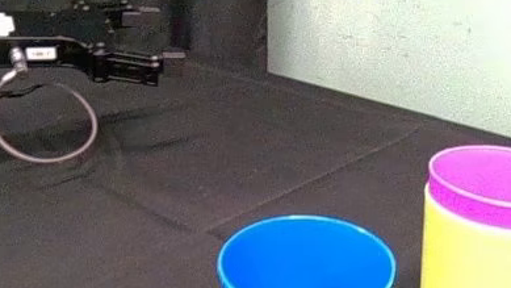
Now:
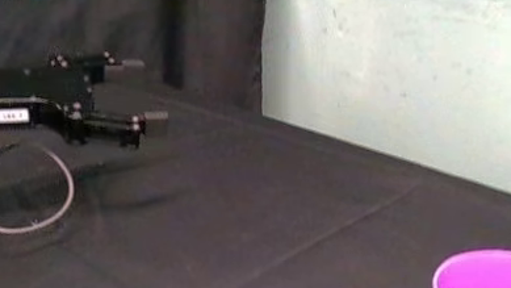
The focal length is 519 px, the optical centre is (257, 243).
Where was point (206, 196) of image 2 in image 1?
[219, 139]
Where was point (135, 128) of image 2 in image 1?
[155, 65]
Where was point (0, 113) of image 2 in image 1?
[29, 51]
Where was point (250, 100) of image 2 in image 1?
[256, 61]
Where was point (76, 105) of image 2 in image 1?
[100, 44]
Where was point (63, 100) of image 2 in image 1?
[88, 39]
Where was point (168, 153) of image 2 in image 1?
[180, 104]
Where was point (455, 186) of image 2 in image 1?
[454, 129]
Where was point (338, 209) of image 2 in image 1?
[343, 149]
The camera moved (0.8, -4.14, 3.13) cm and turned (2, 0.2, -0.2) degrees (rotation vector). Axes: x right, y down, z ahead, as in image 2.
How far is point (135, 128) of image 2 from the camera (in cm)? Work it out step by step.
Match in image 1: (155, 65)
Lens distortion: small
Without the rotation = (155, 65) rotated by (-2, -0.2, 0.2) degrees = (155, 85)
Shift in y = 85 - 128 = -43 px
Pixels from centre = 85 - 243 = -158 px
Depth = (focal length × move down - pixels from centre × move ahead) / shift = (519 × (-4.14) - (-158) × 3.13) / (-43) = (-2148.66 - (-494.54)) / (-43) = -1654.12 / (-43) = 38.5 cm
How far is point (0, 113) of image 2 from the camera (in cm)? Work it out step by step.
Match in image 1: (29, 51)
Lens distortion: small
Without the rotation = (29, 51) rotated by (-2, -0.2, 0.2) degrees = (30, 70)
Shift in y = 70 - 113 = -43 px
Pixels from centre = 70 - 243 = -173 px
Depth = (focal length × move down - pixels from centre × move ahead) / shift = (519 × (-4.14) - (-173) × 3.13) / (-43) = (-2148.66 - (-541.49)) / (-43) = -1607.17 / (-43) = 37.4 cm
